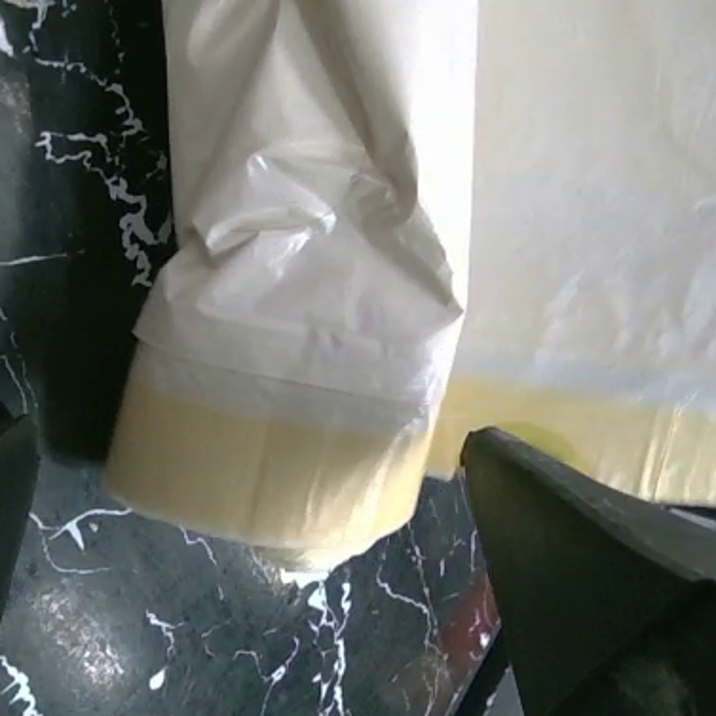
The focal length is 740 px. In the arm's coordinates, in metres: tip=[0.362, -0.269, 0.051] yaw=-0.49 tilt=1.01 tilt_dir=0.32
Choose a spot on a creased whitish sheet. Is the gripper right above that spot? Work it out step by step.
Creased whitish sheet: at (302, 316)
Spot straight below the gripper: (251, 442)
Gap right in the image ≈ 0.006 m
Gap up in the image ≈ 0.026 m
Image right, in the arm's axes = (cos(yaw), sin(yaw)) = (cos(-0.49), sin(-0.49)) = (0.882, -0.471)
Image up, in the arm's axes = (-sin(yaw), cos(yaw)) = (0.471, 0.882)
Move = gap right * image right + gap up * image up = 0.006 * (0.882, -0.471) + 0.026 * (0.471, 0.882) = (0.018, 0.020) m
Goal = tip + move = (0.362, -0.269) + (0.018, 0.020) = (0.380, -0.249) m
Length of the move = sqrt(0.018^2 + 0.020^2) = 0.027 m
Lined up (within 0.02 m)? 0.027 >= 0.02, so no
